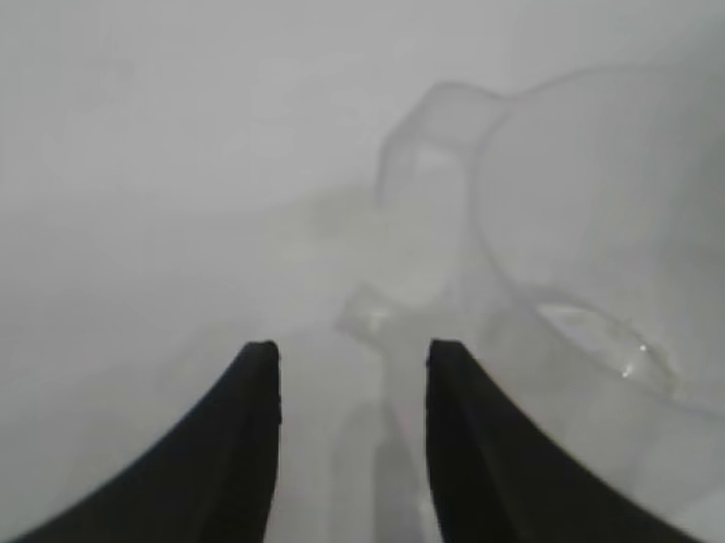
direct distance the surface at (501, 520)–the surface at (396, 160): 0.167m
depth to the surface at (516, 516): 0.074m
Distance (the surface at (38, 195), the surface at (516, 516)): 0.188m
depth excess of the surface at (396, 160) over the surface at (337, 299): 0.035m
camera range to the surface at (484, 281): 0.201m
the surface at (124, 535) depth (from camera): 0.068m
